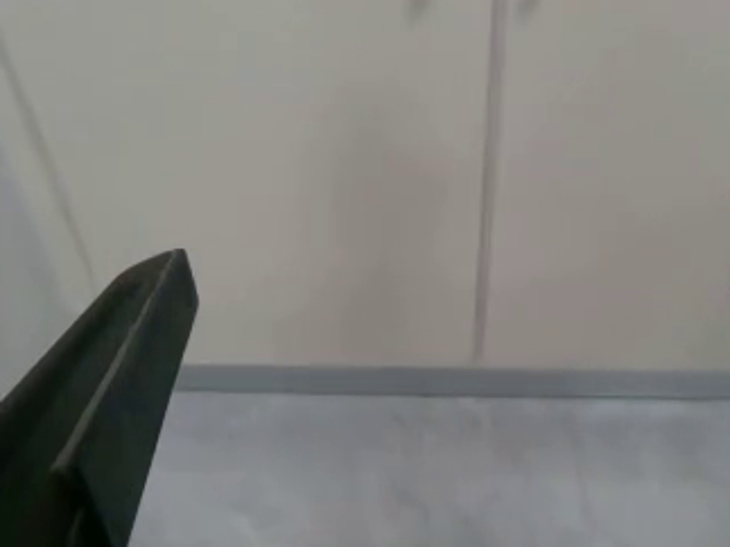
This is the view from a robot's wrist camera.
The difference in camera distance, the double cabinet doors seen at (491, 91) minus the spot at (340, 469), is -25.5 centimeters.
